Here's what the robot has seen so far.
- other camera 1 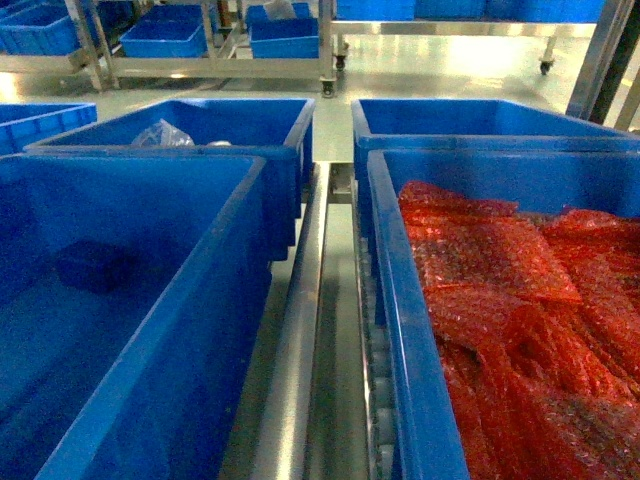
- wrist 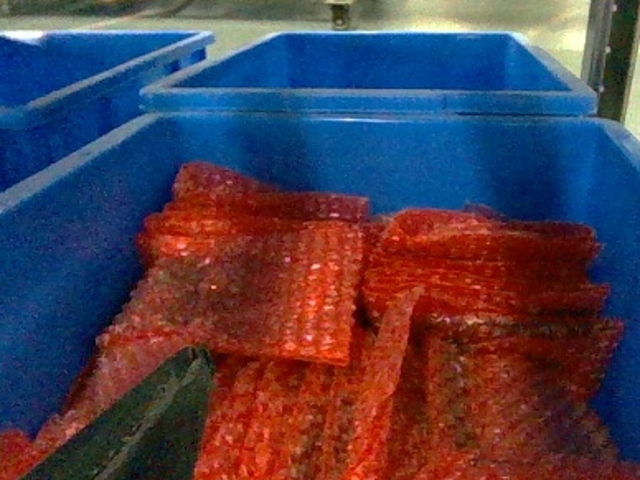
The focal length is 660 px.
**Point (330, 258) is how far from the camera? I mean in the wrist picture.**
Approx. 40.3 cm.

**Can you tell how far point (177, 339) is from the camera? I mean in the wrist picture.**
Approx. 35.6 cm.

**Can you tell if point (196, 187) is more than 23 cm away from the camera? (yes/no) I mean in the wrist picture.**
Yes.

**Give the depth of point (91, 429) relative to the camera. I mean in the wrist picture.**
Approx. 8.2 cm.

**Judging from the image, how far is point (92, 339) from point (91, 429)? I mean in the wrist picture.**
Approx. 34.3 cm.

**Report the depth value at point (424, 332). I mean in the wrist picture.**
Approx. 38.2 cm.

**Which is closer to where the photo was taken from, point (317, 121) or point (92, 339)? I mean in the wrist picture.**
Point (92, 339).

